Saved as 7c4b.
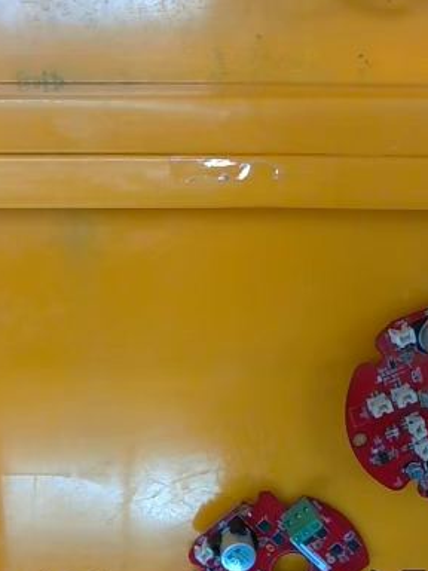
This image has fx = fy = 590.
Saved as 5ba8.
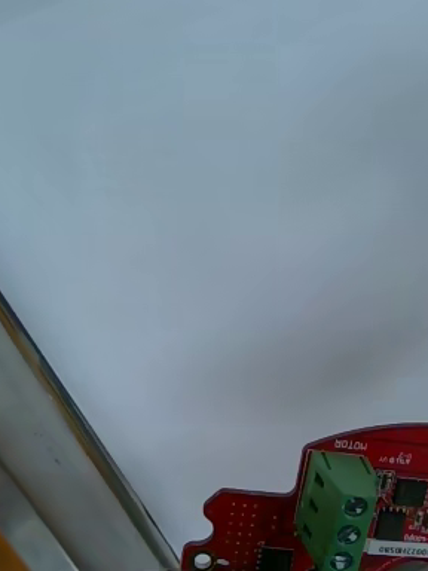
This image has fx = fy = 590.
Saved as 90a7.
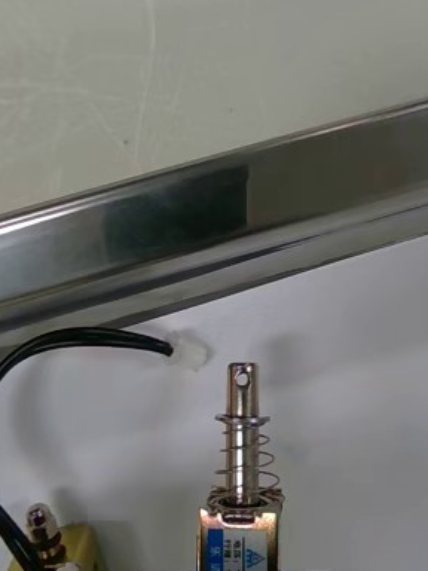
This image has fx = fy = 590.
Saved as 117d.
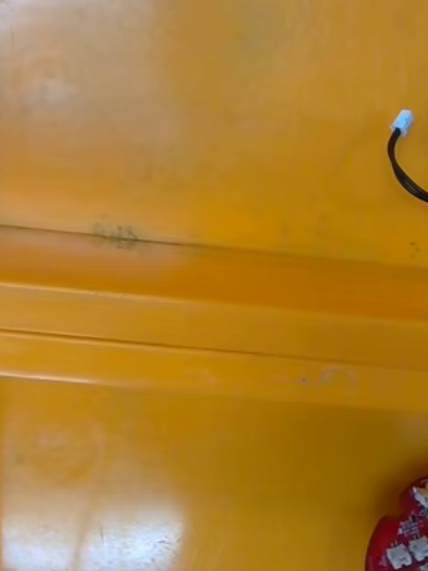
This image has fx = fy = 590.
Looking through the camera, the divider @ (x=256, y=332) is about 0.18 m away.
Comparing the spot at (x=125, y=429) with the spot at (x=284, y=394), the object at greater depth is the spot at (x=125, y=429).
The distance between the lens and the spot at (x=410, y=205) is 0.23 m.
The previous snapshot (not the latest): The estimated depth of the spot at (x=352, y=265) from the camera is 0.12 m.
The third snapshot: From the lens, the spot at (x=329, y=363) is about 0.12 m away.
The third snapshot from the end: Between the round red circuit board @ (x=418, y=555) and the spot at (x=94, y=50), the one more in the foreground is the round red circuit board @ (x=418, y=555).
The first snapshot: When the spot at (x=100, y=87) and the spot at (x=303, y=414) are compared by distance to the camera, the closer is the spot at (x=100, y=87).
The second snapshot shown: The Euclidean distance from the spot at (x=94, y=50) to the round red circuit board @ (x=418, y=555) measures 0.13 m.
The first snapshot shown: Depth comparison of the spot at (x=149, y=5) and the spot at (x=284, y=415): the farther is the spot at (x=284, y=415).
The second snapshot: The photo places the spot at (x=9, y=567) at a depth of 0.18 m.
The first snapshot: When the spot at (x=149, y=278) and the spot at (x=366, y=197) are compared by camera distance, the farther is the spot at (x=149, y=278).
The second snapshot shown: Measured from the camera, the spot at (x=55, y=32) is 0.14 m away.
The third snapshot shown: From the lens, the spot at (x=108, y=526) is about 0.12 m away.
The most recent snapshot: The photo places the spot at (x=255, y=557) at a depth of 0.27 m.
